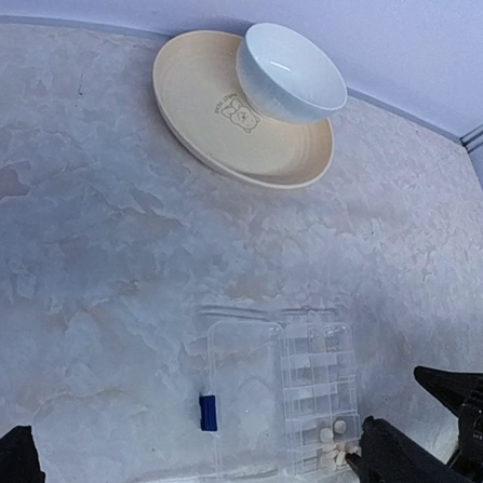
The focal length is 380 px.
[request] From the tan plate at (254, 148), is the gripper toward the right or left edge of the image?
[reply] Left
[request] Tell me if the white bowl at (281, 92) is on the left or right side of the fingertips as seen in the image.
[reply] Right
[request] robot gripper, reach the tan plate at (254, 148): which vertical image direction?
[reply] Up
